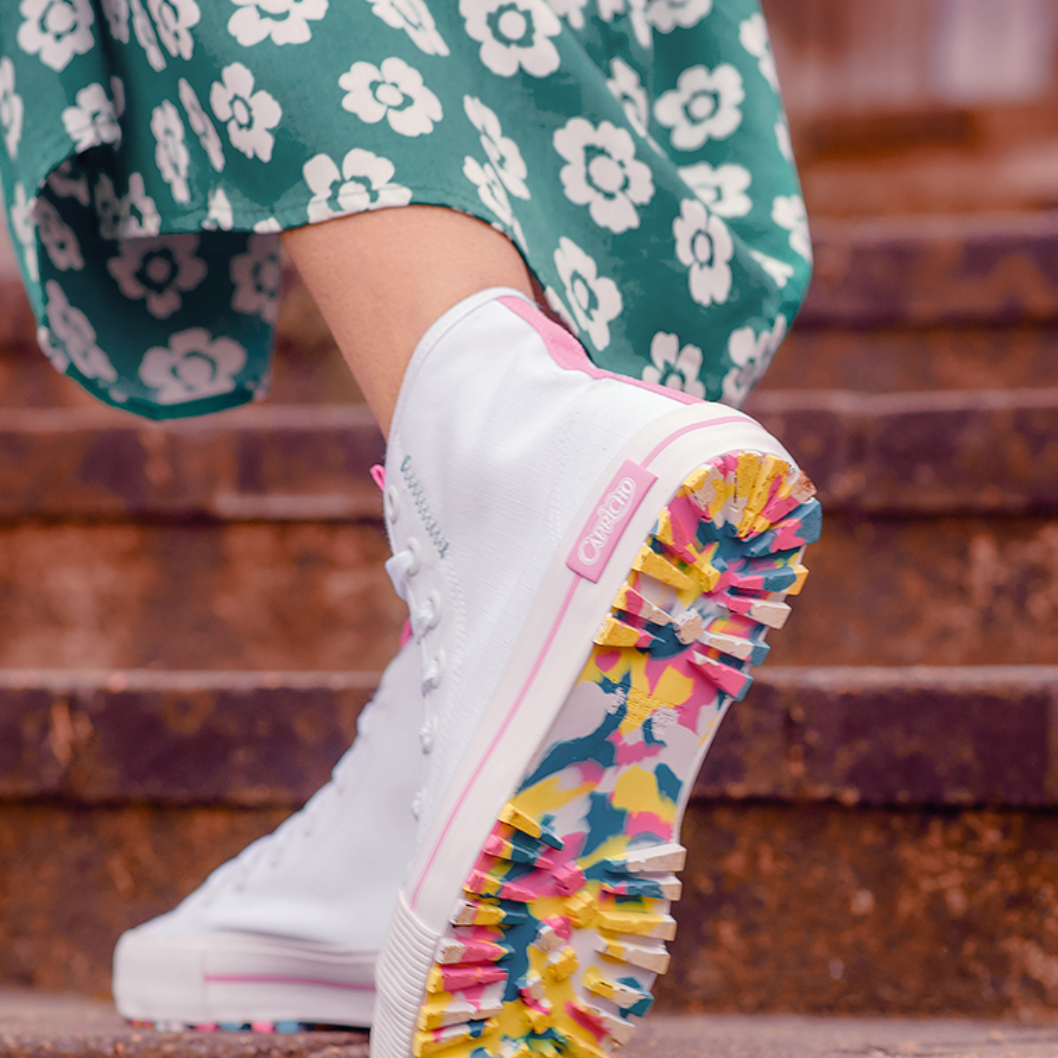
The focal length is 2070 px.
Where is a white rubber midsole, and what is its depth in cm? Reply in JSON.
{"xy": [241, 982], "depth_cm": 82.4}
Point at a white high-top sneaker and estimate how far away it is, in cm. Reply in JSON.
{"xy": [559, 703], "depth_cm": 64.1}
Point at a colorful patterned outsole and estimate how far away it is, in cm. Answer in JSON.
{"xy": [605, 820], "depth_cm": 65.3}
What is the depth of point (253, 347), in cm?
87.6
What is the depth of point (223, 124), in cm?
69.5
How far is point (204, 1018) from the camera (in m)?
0.826
